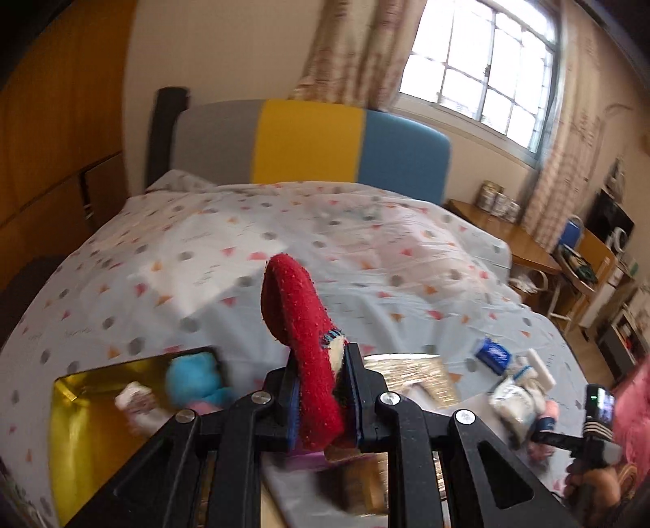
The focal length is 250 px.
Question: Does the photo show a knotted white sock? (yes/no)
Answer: No

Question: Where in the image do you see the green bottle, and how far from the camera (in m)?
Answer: I can't find the green bottle in this picture.

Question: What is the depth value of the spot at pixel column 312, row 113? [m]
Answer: 0.755 m

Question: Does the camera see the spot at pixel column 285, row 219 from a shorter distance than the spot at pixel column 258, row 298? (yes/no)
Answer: No

